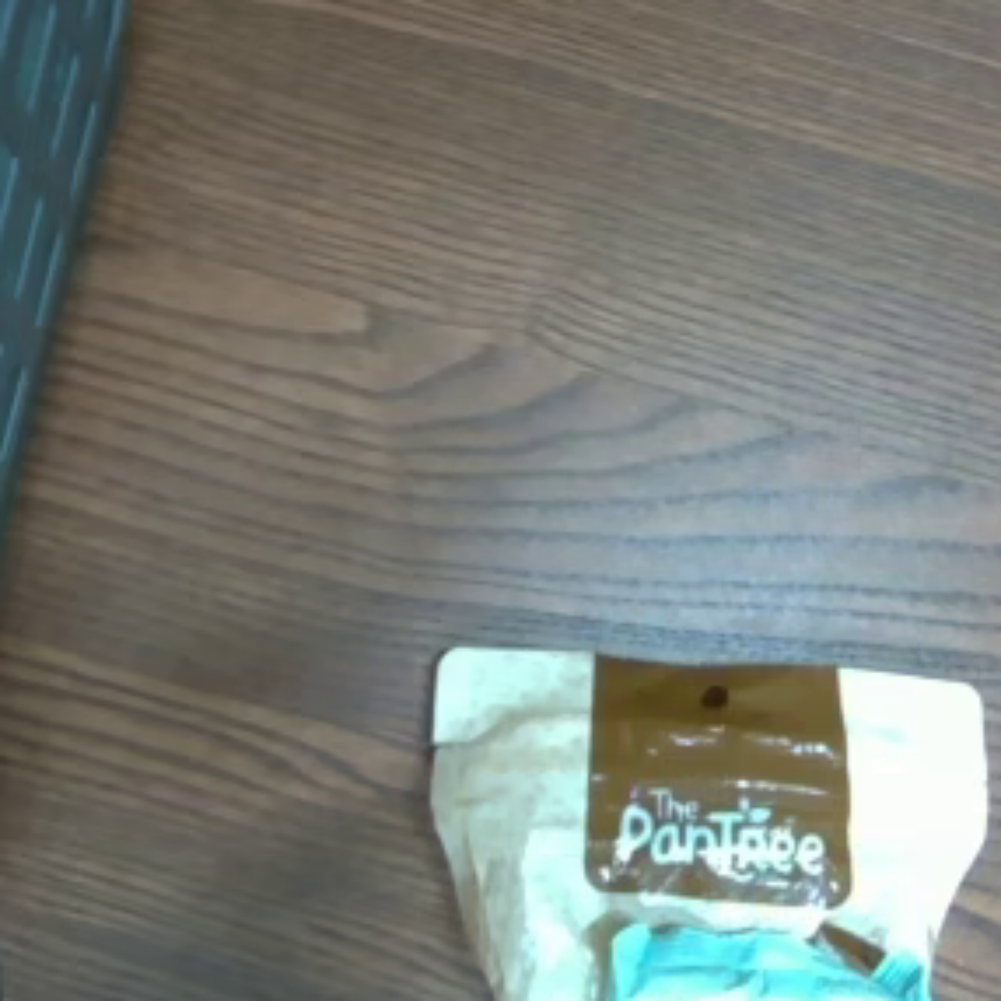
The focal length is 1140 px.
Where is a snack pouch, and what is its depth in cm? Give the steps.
Pixel: (708, 820)
Endpoints: (467, 920), (939, 920)
Size in the image = 939 - 467 = 472 px
Physical size ~ 12.7 cm
Distance from the camera = focal length * physical size / size in the image = 1140 * 12.7 / 472 = 30.7 cm
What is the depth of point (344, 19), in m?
0.35
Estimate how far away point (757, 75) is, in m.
0.36
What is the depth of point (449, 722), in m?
0.32
